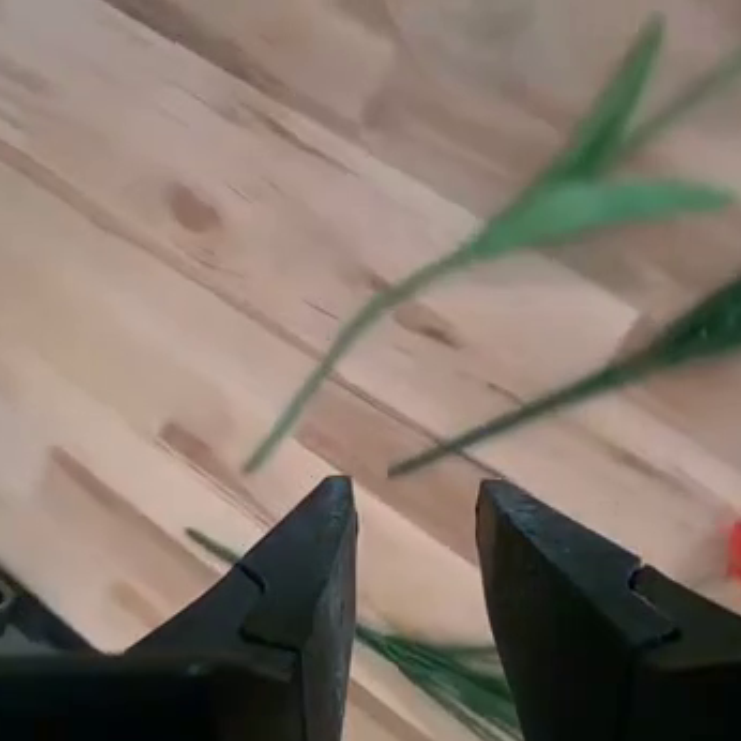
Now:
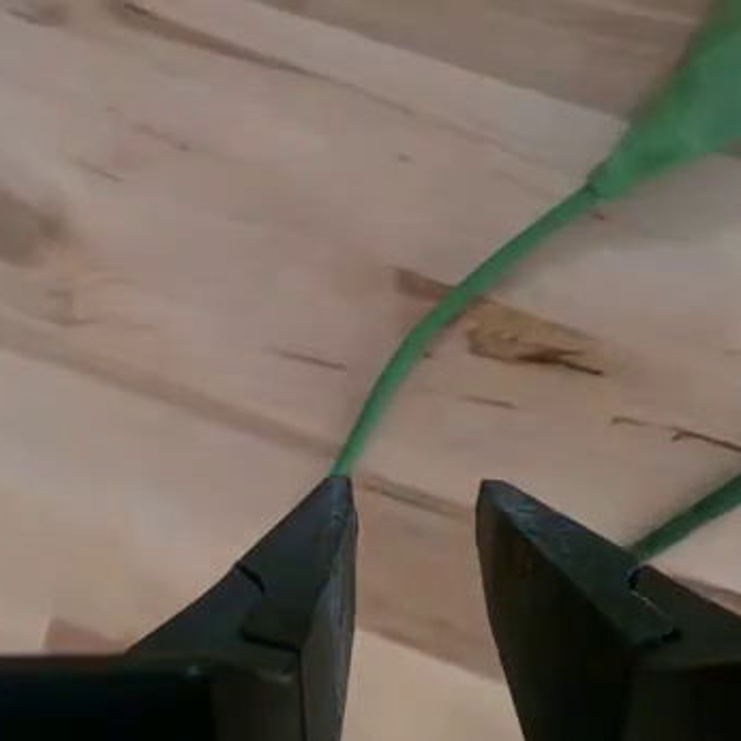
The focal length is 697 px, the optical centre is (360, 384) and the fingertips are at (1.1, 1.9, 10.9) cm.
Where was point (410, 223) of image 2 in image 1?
[381, 252]
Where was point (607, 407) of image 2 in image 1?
[456, 364]
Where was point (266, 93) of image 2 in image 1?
[326, 175]
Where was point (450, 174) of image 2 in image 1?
[404, 232]
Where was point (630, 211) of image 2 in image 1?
[486, 269]
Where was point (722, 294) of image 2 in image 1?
[521, 318]
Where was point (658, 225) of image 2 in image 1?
[498, 278]
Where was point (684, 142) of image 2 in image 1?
[508, 240]
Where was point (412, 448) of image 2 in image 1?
[361, 366]
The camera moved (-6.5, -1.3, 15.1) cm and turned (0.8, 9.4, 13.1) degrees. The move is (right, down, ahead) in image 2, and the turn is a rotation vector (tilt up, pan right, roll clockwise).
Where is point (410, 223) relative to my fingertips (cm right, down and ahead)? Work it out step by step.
Match in image 1: (381, 252)
Lens distortion: small
With the camera's turn undone = (381, 252) rotated by (-0.8, -9.4, -13.1) degrees = (237, 272)
Shift in x = 237 − 410 = -173 px
Pixels from centre = 237 − 360 = -123 px
Depth = (focal length × move right − pixels from centre × move ahead) ÷ shift = (697 × (-6.5) − (-123) × 15.1) ÷ (-173) = (-4530.5 − (-1857.3)) ÷ (-173) = -2673.2 ÷ (-173) = 15.5 cm
Right of the camera = (x − centre x) × depth ÷ focal length = (410 − 360) × 15.5 ÷ 697 = 1.1 cm
Down from the camera = (y − centre y) × depth ÷ focal length = (223 − 384) × 15.5 ÷ 697 = -3.6 cm
Offset = (right, down, depth) − fingertips = (1.1, -3.6, 15.5) − (1.1, 1.9, 10.9) = (0.0, -5.5, 4.6) cm
Between the fingers? no
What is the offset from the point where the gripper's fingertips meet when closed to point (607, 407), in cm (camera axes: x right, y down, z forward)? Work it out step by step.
Match in image 1: (456, 364)
Lens distortion: small
With the camera's turn undone = (456, 364) rotated by (-0.8, -9.4, -13.1) degrees = (336, 366)
Shift in x = 336 − 607 = -271 px
Pixels from centre = 336 − 360 = -24 px
Depth = (focal length × move right − pixels from centre × move ahead) ÷ shift = (697 × (-6.5) − (-24) × 15.1) ÷ (-271) = (-4530.5 − (-362.4)) ÷ (-271) = -4168.1 ÷ (-271) = 15.4 cm
Right of the camera = (x − centre x) × depth ÷ focal length = (607 − 360) × 15.4 ÷ 697 = 5.5 cm
Down from the camera = (y − centre y) × depth ÷ focal length = (407 − 384) × 15.4 ÷ 697 = 0.5 cm
Offset = (right, down, depth) − fingertips = (5.5, 0.5, 15.4) − (1.1, 1.9, 10.9) = (4.4, -1.4, 4.5) cm
Between the fingers? no
